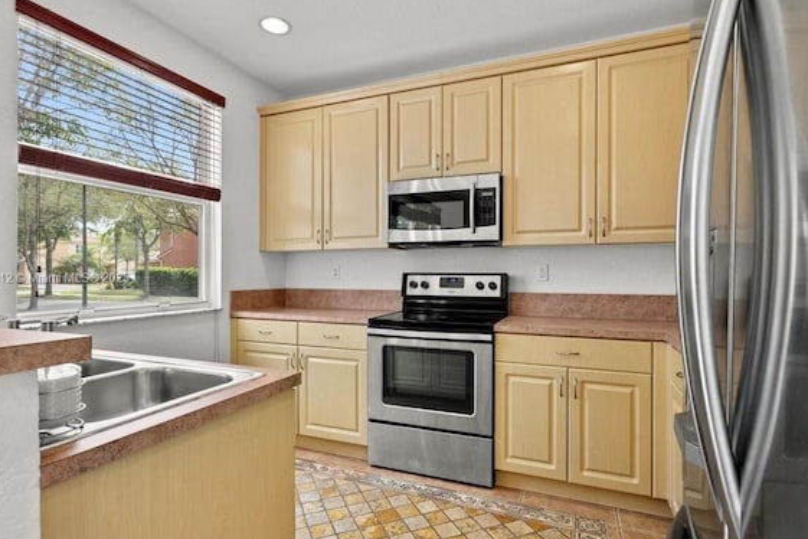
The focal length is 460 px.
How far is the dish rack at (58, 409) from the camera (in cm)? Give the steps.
Edges: (57, 364), (63, 439)
Actual size ≈ 13.8 cm
Size in the image = sqrt((63 - 57)^2 + (439 - 364)^2) = 75 px
Depth = focal length * actual size / size in the image = 460 * 13.8 / 75 = 84.6 cm
